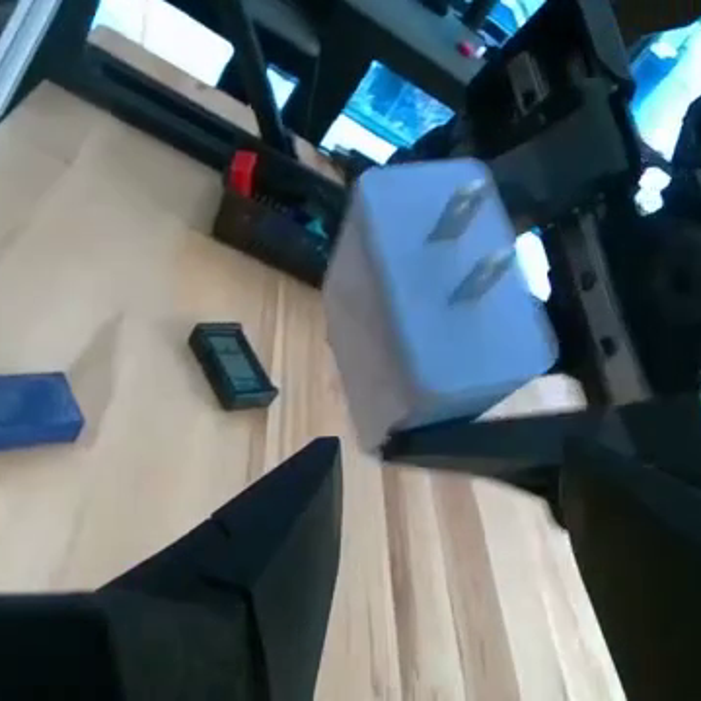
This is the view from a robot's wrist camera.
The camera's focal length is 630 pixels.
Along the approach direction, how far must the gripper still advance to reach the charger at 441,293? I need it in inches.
0.7 inches
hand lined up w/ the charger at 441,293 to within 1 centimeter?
no
